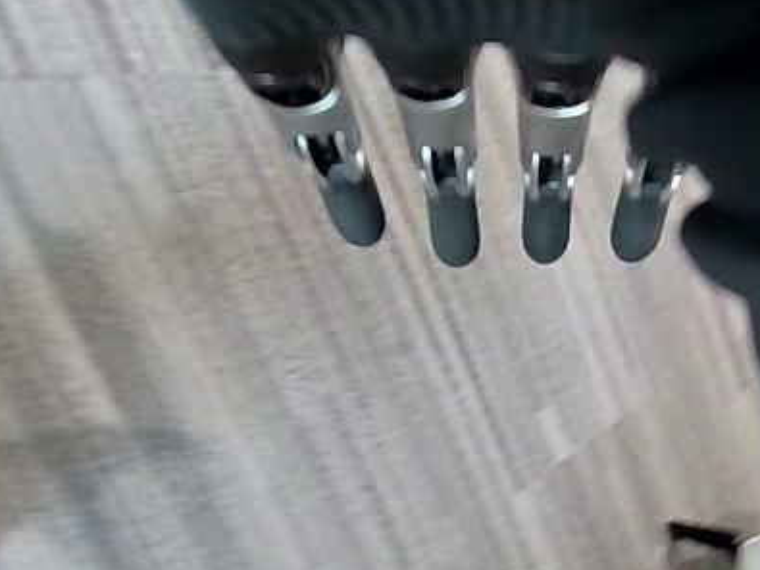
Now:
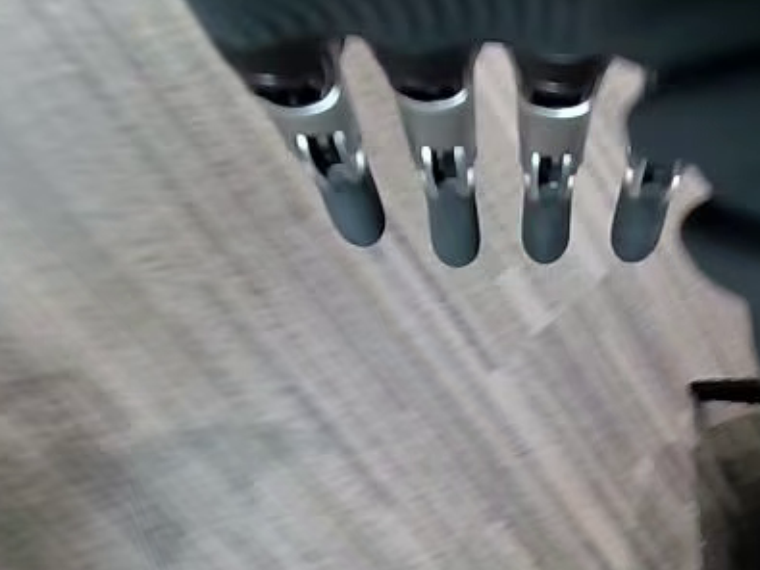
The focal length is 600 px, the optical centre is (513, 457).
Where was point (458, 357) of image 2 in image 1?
[495, 475]
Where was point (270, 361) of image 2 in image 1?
[352, 458]
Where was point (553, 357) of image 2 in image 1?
[567, 485]
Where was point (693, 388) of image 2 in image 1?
[671, 525]
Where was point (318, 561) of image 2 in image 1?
out of view
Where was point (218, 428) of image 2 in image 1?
[300, 510]
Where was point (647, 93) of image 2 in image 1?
on the gripper
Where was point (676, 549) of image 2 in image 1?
out of view
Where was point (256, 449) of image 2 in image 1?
[325, 532]
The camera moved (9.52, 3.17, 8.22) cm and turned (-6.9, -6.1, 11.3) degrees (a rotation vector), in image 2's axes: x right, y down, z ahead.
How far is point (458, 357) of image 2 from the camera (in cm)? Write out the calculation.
In image 1: (495, 475)
Lens distortion: small
Without the rotation = (495, 475) rotated by (6.9, 6.1, -11.3) degrees = (555, 400)
Parallax in x = 555 - 458 = 97 px
Pixels from centre = 555 - 513 = 42 px
Depth = (focal length × move right - pixels from centre × move ahead) / parallax = (600 × 9.52 - 42 × 8.22) / 97 = (5712 - 345.24) / 97 = 5366.76 / 97 = 55.3 cm
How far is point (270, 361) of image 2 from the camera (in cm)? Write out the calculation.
In image 1: (352, 458)
Lens distortion: small
Without the rotation = (352, 458) rotated by (6.9, 6.1, -11.3) degrees = (414, 411)
Parallax in x = 414 - 270 = 144 px
Pixels from centre = 414 - 513 = -99 px
Depth = (focal length × move right - pixels from centre × move ahead) / parallax = (600 × 9.52 - (-99) × 8.22) / 144 = (5712 - (-813.78)) / 144 = 6525.78 / 144 = 45.3 cm
